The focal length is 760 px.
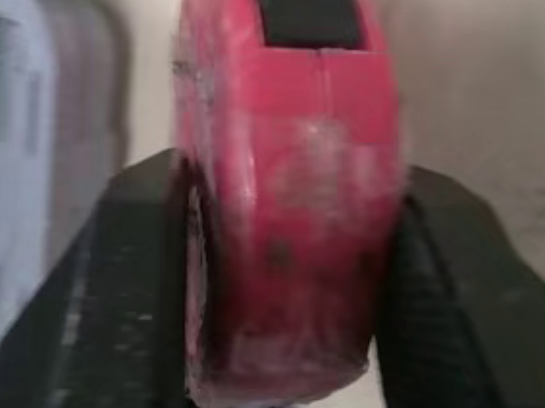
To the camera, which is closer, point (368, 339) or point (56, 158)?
point (368, 339)

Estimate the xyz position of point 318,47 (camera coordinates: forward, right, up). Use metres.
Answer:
(0.075, 0.004, 0.016)

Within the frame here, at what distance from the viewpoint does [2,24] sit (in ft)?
0.489

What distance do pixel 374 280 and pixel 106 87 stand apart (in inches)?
3.06

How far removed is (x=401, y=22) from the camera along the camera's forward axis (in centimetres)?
11.5

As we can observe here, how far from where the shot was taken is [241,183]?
0.071m

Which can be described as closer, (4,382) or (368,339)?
(4,382)

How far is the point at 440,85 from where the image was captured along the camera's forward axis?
0.375 ft

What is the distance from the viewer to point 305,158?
0.233 ft

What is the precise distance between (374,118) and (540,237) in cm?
5.0

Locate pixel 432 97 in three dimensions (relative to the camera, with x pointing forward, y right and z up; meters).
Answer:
(0.115, 0.024, 0.016)

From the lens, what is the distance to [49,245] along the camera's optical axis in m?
0.143

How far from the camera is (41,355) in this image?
0.062 meters

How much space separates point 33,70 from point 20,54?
20 millimetres

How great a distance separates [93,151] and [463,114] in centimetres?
6.8

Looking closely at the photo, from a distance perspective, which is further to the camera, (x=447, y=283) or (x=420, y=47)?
(x=420, y=47)

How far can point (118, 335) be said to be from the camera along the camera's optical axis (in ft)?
0.205
